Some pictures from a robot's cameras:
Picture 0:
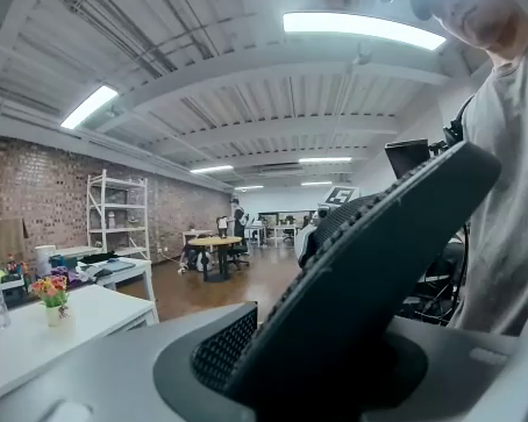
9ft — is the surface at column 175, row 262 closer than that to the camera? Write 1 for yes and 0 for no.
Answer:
0
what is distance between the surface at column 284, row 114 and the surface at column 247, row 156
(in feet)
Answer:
That's roughly 6.7ft.
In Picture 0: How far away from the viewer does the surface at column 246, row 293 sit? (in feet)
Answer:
Roughly 7.9ft from the viewpoint.
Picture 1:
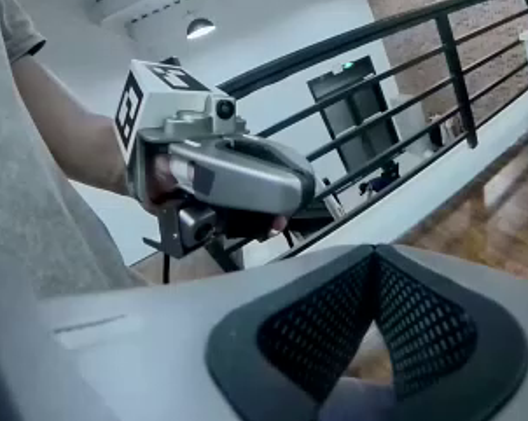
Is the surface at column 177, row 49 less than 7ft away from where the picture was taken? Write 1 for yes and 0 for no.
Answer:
0
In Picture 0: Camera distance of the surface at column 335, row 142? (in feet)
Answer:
Around 13.1ft.
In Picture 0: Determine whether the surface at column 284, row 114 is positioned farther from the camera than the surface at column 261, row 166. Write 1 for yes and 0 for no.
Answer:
0
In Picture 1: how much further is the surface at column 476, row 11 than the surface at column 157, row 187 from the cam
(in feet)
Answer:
Depth difference is 6.9ft.
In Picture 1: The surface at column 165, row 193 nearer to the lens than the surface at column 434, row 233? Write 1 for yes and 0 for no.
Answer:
1
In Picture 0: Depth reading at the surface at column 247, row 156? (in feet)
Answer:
I'd say 15.6ft.
